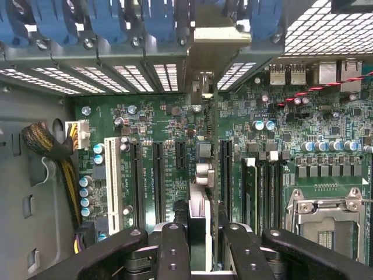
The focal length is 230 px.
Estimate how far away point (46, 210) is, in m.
0.17
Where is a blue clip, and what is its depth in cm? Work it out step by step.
Location: (116, 24)
Opposite edges: (91, 24), (121, 17)
Span in pixels = sqrt((121 - 91)^2 + (24 - 17)^2) = 31 px
Real span ≈ 1.1 cm
Depth = focal length * real span / span in pixels = 230 * 1.1 / 31 = 8.2 cm
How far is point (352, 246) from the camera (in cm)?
21.6
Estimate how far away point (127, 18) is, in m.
0.09
